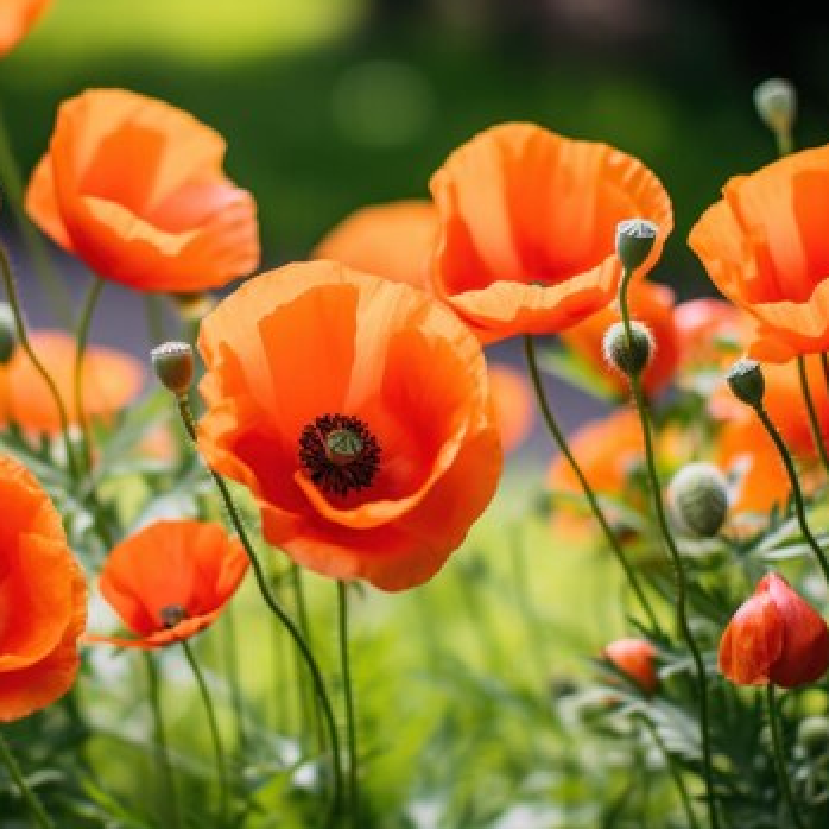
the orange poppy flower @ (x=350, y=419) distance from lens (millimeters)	695
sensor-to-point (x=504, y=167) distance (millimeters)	735
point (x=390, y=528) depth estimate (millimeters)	658
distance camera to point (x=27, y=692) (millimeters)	663
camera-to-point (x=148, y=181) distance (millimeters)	803
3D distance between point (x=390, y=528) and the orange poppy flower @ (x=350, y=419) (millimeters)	45
